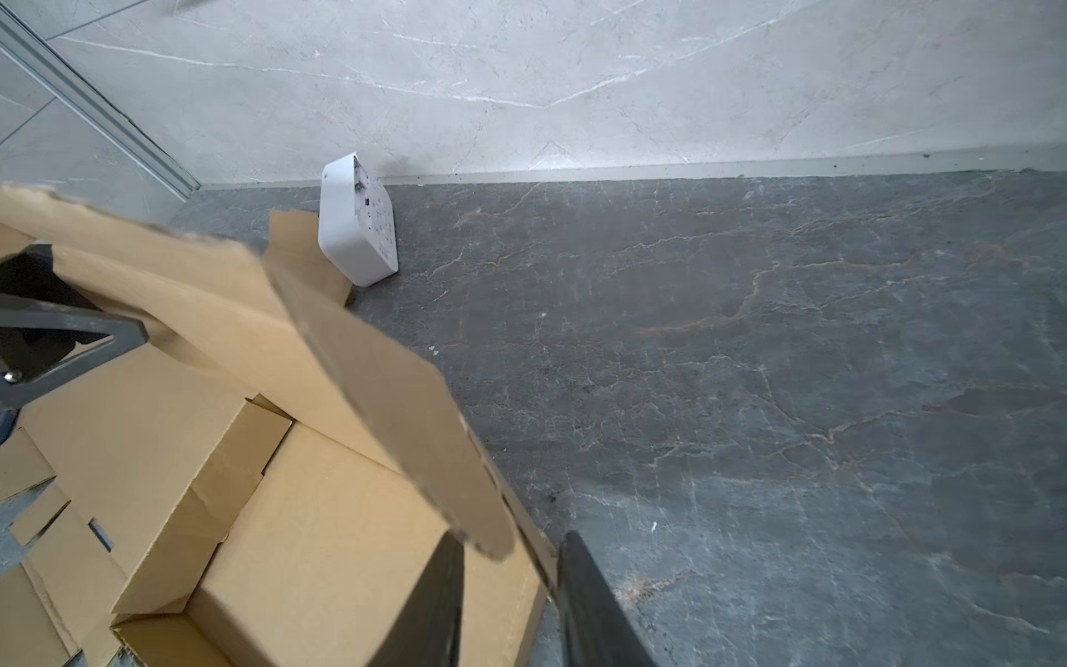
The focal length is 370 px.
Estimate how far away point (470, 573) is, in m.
0.251
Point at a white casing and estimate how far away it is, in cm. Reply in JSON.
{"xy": [357, 239], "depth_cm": 36.1}
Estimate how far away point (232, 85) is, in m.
0.496
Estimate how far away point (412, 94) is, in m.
0.425
